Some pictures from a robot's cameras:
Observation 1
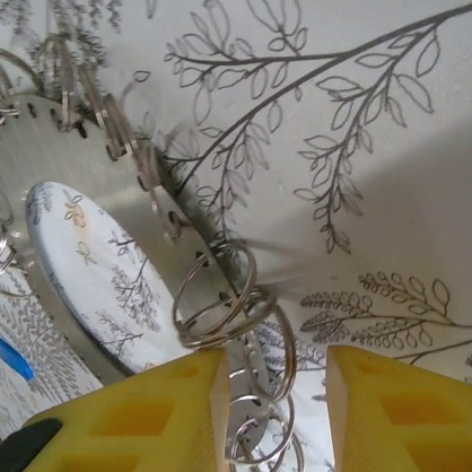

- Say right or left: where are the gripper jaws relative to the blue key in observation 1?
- right
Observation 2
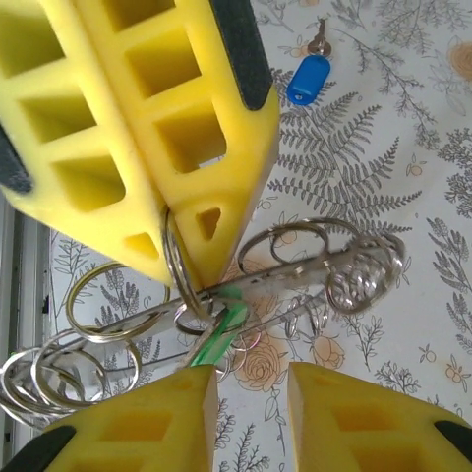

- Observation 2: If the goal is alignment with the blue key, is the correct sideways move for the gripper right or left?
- right
